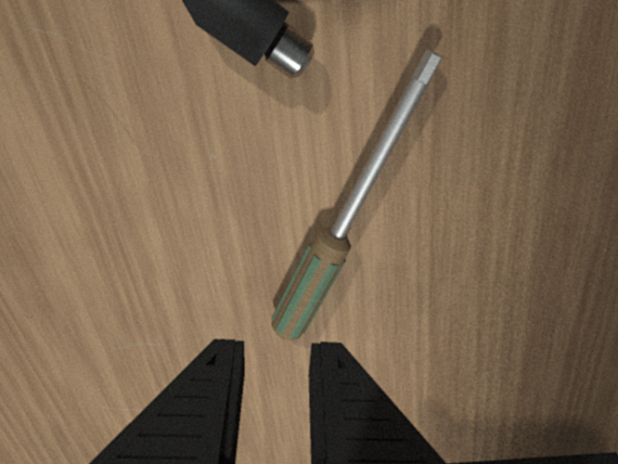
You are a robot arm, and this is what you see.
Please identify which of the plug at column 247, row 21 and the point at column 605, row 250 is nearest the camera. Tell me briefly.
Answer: The plug at column 247, row 21 is the nearer one.
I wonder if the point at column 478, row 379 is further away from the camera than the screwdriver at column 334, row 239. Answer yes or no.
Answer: yes
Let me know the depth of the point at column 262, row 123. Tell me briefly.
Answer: About 181 mm.
